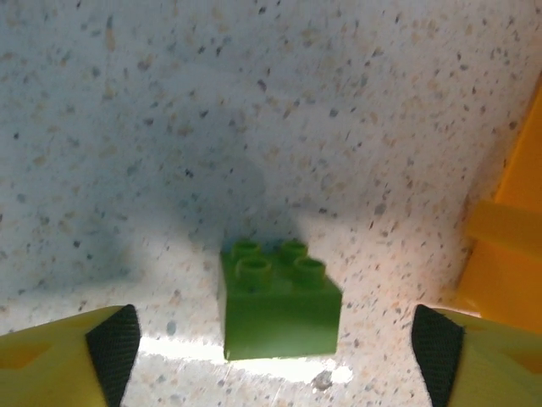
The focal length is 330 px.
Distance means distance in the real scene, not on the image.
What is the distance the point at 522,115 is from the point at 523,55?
2.2 centimetres

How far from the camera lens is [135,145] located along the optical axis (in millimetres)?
100

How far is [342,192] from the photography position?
11.7 centimetres

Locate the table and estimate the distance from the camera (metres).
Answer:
(254, 102), 0.105 metres

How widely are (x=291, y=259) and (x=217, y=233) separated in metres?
0.026

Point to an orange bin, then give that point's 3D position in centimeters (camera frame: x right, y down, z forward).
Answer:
[509,245], at (8.2, 1.5, 11.2)

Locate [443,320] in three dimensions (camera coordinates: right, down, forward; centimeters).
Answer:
(4.1, 2.8, 7.8)

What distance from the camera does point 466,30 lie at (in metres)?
0.115

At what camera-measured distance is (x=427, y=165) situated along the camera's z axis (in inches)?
4.79

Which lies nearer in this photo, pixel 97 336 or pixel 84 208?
pixel 97 336

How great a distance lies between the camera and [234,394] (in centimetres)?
12.3

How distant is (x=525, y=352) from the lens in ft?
0.225

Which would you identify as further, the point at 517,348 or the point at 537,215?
the point at 537,215

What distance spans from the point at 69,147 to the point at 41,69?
0.022 m

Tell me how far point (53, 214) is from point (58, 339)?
0.144 feet

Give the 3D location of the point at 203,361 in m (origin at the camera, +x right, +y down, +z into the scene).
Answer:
(-0.024, 0.057, 0.118)

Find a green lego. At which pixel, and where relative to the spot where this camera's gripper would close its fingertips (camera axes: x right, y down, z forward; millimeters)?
(279, 305), offset (1, -8, -8)

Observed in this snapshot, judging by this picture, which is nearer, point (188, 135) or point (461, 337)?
point (461, 337)

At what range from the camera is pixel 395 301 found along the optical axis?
0.130 meters

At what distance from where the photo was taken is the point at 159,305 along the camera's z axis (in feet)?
0.363
